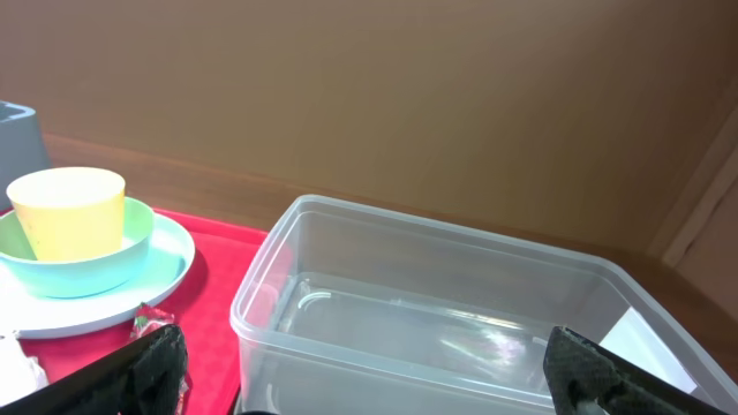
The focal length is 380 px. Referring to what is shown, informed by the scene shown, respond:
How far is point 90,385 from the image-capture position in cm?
6.3

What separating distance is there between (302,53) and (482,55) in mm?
257

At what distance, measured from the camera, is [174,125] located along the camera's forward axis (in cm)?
59.6

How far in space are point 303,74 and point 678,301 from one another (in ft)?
2.085

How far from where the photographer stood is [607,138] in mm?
569

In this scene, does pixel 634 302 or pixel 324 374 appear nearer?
pixel 324 374

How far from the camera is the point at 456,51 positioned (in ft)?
1.727

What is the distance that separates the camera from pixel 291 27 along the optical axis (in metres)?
0.523

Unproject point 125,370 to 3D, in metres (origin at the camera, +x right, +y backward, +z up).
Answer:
(-0.046, -0.071, -0.032)

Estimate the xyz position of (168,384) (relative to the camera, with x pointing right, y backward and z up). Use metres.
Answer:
(-0.046, -0.087, -0.042)

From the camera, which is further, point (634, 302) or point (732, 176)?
point (732, 176)

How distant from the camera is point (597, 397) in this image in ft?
0.244

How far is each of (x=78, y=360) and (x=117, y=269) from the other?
7.2 centimetres

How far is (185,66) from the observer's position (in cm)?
55.4

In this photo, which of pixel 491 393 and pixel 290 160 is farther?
pixel 290 160

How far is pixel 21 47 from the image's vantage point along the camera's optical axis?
55.4 cm

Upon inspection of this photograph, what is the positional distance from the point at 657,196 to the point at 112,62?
882 mm

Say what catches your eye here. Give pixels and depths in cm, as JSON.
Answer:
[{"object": "tub", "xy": [461, 301], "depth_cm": 38.6}, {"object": "cup", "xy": [73, 213], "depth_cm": 28.8}]
